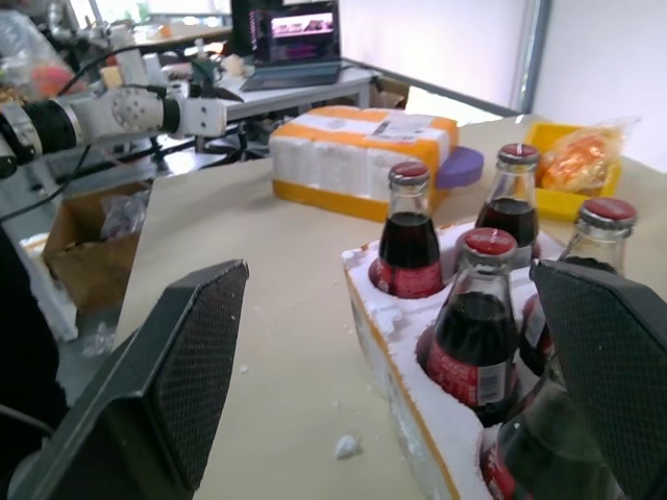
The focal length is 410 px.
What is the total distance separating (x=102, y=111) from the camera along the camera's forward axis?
49.7 centimetres

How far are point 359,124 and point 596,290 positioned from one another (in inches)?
22.78

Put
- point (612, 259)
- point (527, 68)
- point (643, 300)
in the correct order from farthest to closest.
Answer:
point (527, 68) → point (612, 259) → point (643, 300)

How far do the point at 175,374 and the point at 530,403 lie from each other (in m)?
0.162

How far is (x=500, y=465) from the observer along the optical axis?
18.7 centimetres

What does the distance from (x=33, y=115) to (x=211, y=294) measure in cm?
50.8

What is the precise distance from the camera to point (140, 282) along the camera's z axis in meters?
0.511

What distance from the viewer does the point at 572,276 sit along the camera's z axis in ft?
0.279

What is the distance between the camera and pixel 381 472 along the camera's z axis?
0.984ft

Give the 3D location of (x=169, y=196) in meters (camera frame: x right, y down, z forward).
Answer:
(-0.274, -0.090, 0.705)

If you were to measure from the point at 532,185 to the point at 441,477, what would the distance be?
22.1 cm

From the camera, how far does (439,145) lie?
0.557m

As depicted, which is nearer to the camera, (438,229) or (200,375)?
(200,375)

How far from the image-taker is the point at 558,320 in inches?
3.54

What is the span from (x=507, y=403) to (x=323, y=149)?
1.370 feet

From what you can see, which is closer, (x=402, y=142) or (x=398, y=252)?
(x=398, y=252)

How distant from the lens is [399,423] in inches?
11.27

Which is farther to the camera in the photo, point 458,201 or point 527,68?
point 527,68

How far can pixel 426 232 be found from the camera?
0.991 feet

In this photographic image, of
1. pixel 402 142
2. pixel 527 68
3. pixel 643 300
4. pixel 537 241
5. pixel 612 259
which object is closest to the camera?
pixel 643 300

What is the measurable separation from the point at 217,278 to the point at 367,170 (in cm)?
48.6

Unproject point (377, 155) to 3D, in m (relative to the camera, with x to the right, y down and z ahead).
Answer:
(0.063, -0.121, 0.535)

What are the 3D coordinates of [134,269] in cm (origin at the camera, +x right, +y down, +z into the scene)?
(-25.3, 2.7, 53.4)
